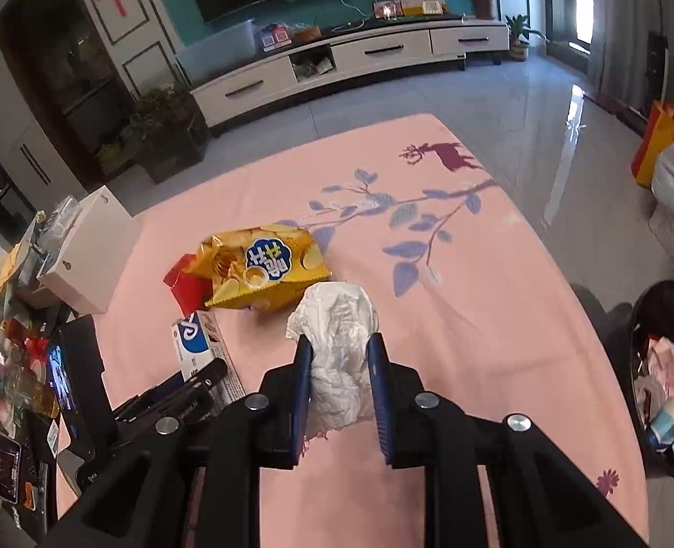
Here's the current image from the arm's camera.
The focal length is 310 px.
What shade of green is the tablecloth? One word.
Pink
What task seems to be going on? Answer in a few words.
Clearing rubbish off a table
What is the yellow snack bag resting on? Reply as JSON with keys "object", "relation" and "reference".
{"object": "yellow snack bag", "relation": "on", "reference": "table"}
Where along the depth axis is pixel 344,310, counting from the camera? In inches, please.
5.0
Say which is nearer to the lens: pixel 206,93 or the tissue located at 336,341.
tissue located at 336,341
